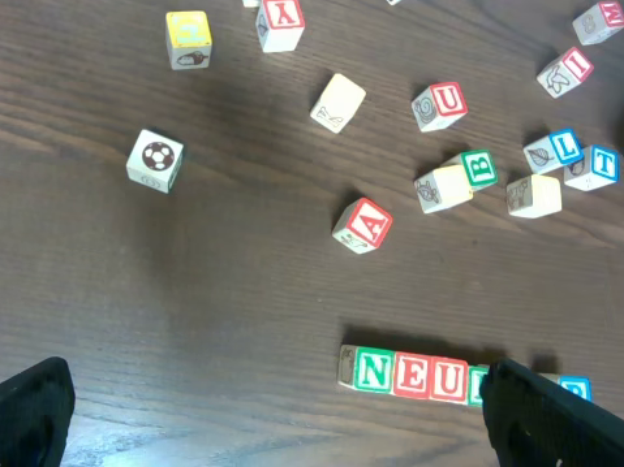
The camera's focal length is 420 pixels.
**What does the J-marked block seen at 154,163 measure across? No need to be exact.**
about 3 centimetres

